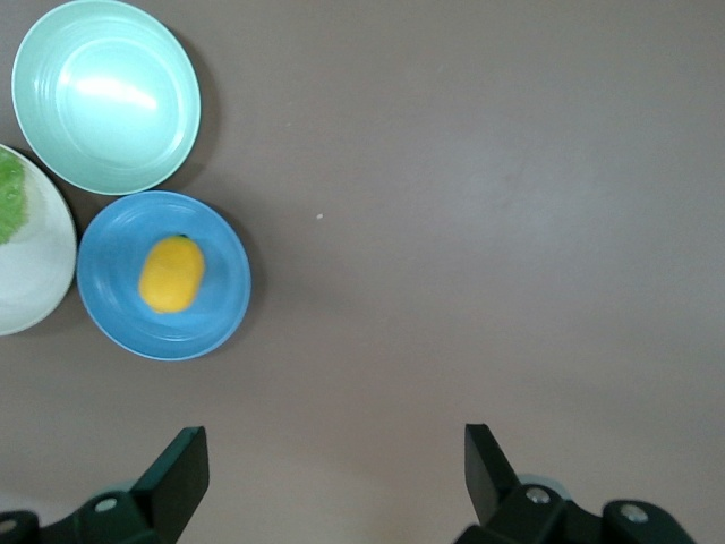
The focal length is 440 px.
| left or right from the jaws to the lemon @ <172, 272> | Left |
| TCP approach distance the lemon @ <172, 272> | 0.306 m |
| Own-frame vertical end effector shift toward the lemon @ <172, 272> | Up |
